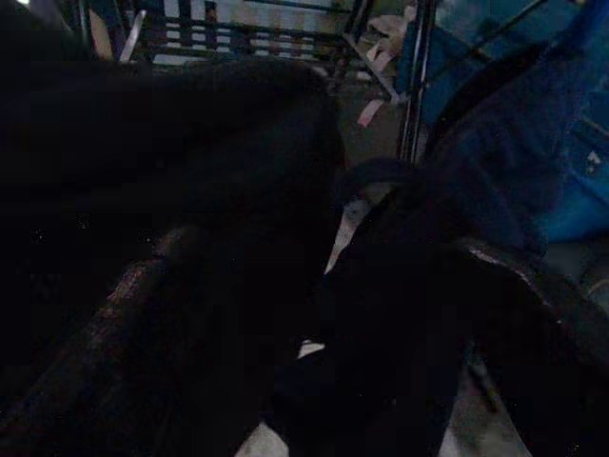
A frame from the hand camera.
Which of the point at (112, 420) and the point at (456, 243) is the camera farther from?
(A) the point at (112, 420)
(B) the point at (456, 243)
B

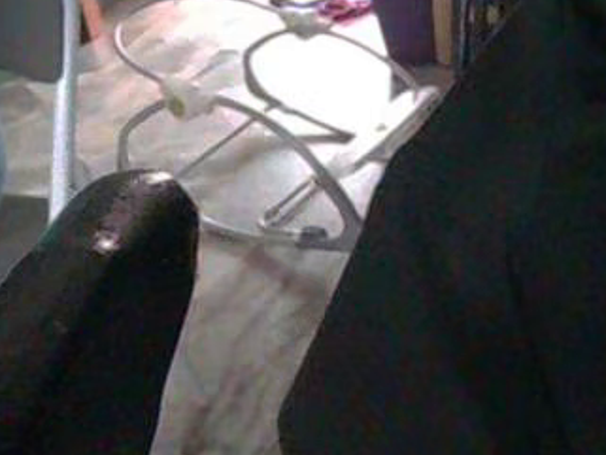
Which of the point at (89, 204) and the point at (38, 57) is the camera farther from?
(A) the point at (89, 204)
(B) the point at (38, 57)
B

